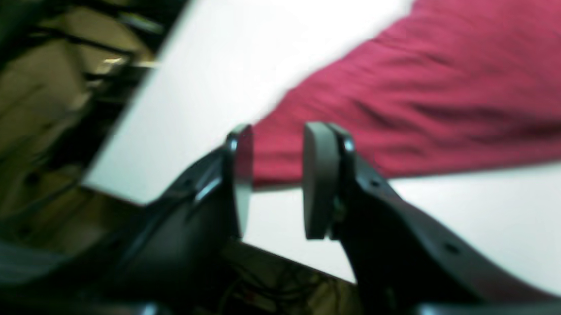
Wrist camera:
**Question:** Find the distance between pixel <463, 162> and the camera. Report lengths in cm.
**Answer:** 21.6cm

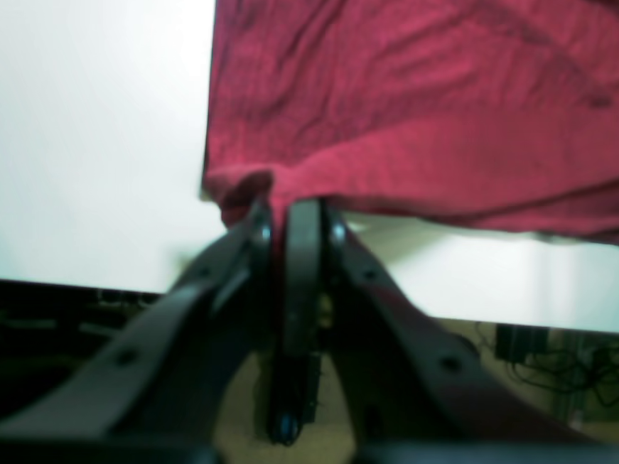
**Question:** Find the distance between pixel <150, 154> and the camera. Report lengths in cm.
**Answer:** 20.7cm

